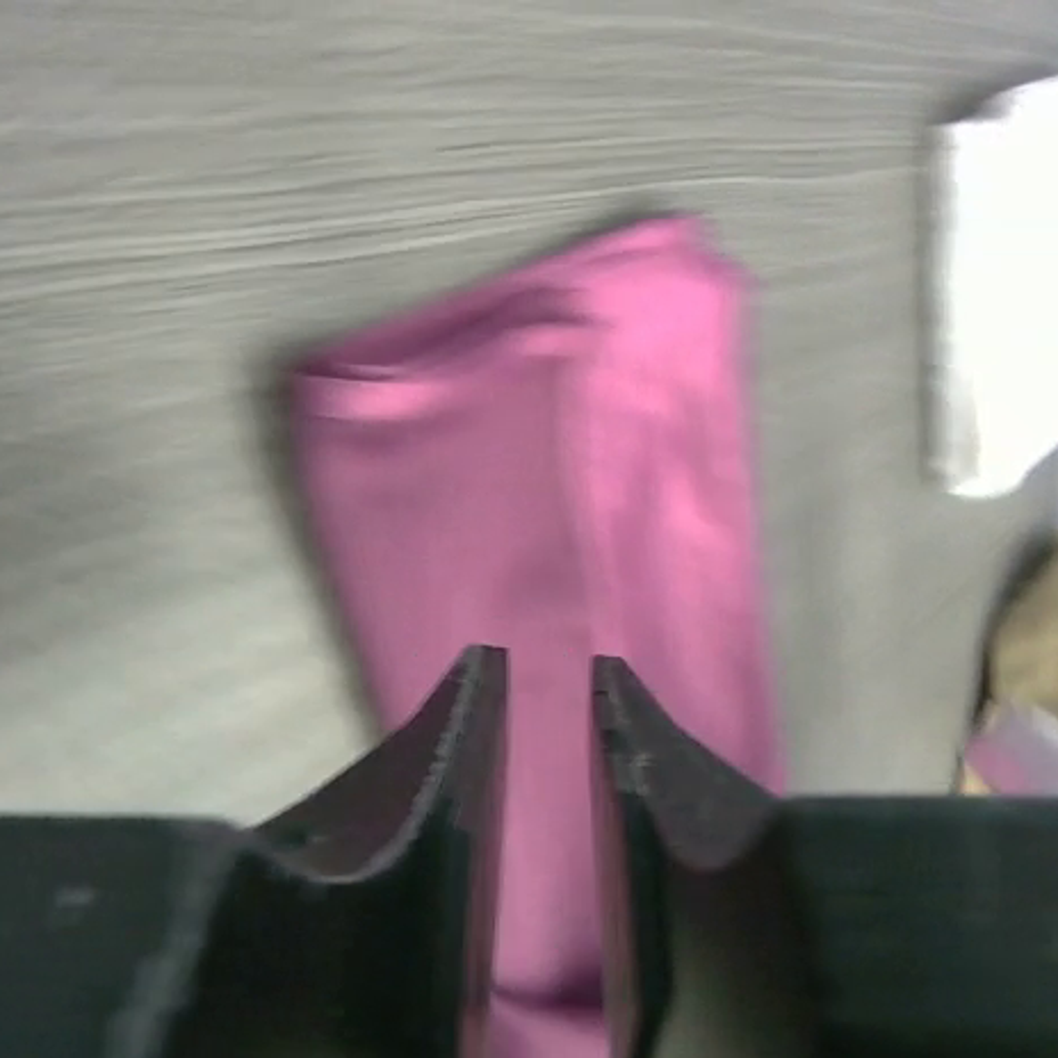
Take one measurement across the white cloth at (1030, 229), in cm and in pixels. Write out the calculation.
Actual span ≈ 20.8 cm
Edge pixels: (986, 497), (1055, 78)
Apparent span = √((1055 - 986)² + (497 - 78)²) = 425 px
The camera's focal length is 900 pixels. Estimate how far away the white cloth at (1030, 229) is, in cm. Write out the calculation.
Distance = focal length · actual span / apparent span = 900 · 20.8 / 425 = 44.0 cm
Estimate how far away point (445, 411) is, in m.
0.219
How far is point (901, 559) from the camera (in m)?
0.445
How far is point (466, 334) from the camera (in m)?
0.217
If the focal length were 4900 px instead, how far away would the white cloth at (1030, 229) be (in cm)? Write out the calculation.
Distance = focal length · actual span / apparent span = 4900 · 20.8 / 425 = 239.8 cm
